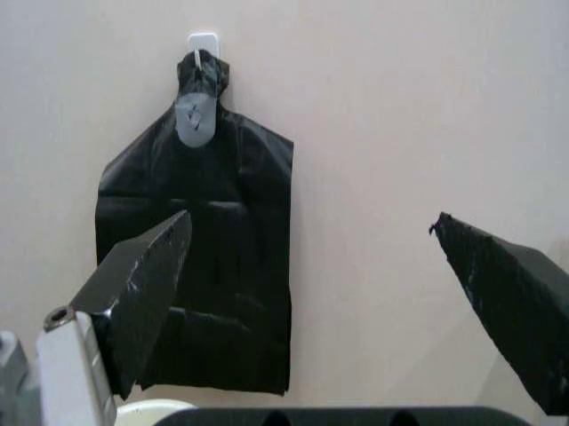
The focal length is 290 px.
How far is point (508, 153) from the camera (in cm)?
44.0
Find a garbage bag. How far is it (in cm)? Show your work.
Pixel: (224, 339)
Endpoints: (95, 220), (289, 222)
Size in pixels = sqrt((289 - 95)^2 + (222 - 220)^2) = 194 px
Physical size ≈ 29.4 cm
Distance = focal length * physical size / size in pixels = 290 * 29.4 / 194 = 43.9 cm
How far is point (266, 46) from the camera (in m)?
0.444
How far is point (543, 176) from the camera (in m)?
0.440
